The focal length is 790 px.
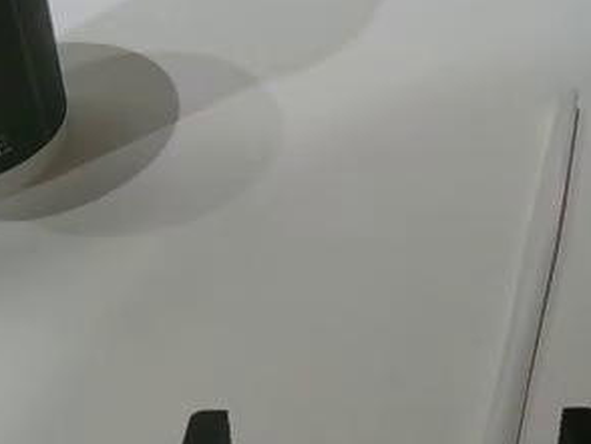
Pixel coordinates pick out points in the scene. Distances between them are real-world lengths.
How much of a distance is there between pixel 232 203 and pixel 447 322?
79mm

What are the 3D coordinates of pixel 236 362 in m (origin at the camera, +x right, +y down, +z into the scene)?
(-0.016, 0.039, 0.215)

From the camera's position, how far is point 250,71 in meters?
0.30

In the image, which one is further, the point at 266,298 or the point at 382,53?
the point at 382,53

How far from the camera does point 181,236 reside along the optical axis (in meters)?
0.25

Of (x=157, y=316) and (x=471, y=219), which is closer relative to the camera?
(x=157, y=316)

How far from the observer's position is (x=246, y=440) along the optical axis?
19.9cm

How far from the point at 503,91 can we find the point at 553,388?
0.410 feet

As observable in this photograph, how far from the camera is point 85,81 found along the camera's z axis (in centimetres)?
30.1

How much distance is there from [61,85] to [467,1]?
0.17 m

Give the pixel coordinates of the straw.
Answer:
(533, 272)

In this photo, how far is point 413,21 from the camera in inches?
12.58

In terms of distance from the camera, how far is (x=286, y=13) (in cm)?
32.7

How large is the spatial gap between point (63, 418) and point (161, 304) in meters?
0.04

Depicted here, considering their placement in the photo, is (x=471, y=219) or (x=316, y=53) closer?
(x=471, y=219)

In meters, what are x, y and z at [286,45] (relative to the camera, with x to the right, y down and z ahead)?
(-0.003, -0.068, 0.312)

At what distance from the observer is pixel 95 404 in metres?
0.21

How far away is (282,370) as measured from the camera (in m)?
0.21
